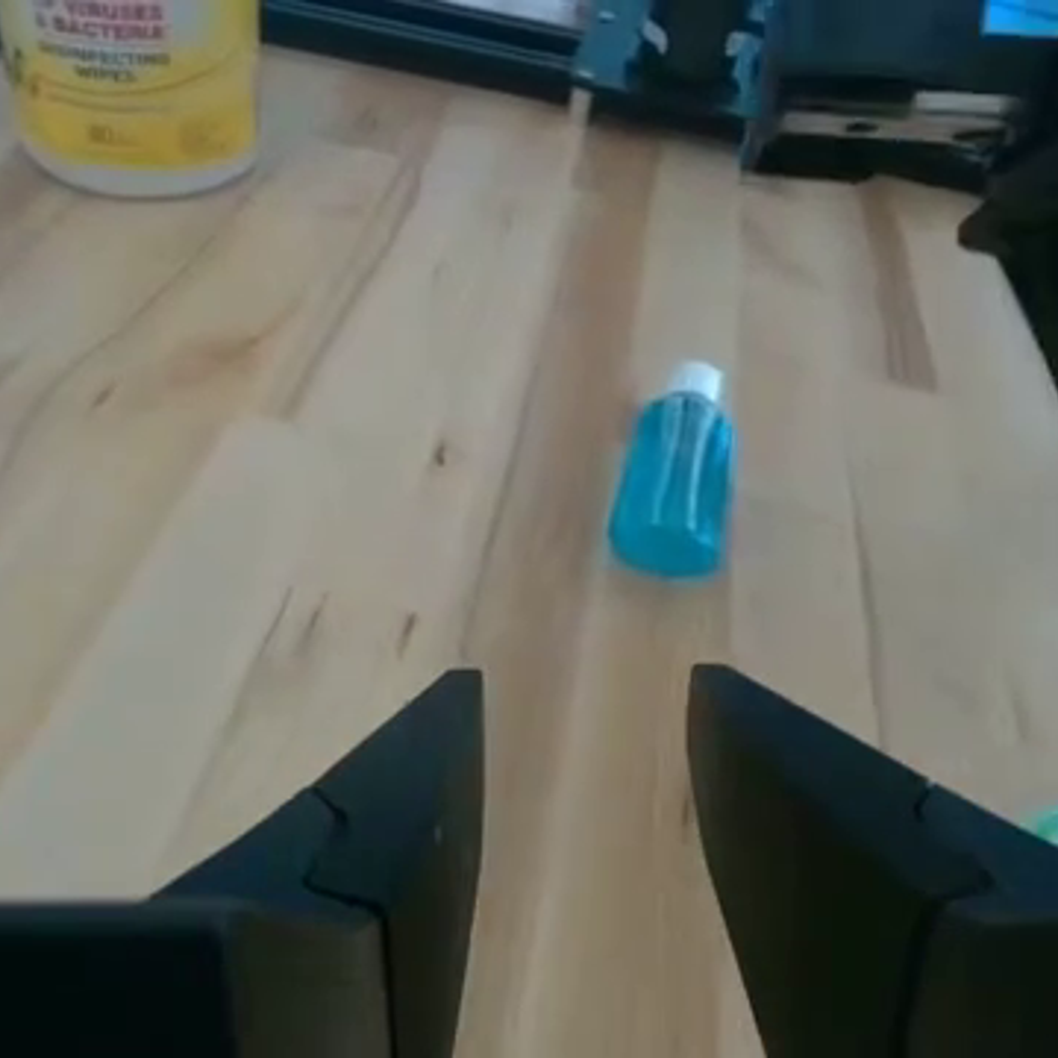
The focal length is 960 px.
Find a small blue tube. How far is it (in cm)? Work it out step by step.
Pixel: (674, 483)
Opposite edges: (623, 464), (728, 475)
Span in pixels = √((728 − 623)² + (475 − 464)²) = 106 px
Actual span ≈ 3.5 cm
Distance from the camera = focal length × actual span ÷ span in pixels = 960 × 3.5 ÷ 106 = 31.7 cm
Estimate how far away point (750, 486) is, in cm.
33.8
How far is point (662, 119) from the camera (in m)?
0.537
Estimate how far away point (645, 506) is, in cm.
29.8
